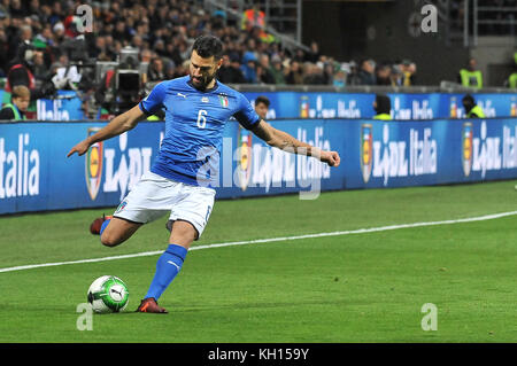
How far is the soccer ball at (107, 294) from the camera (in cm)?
1071.1
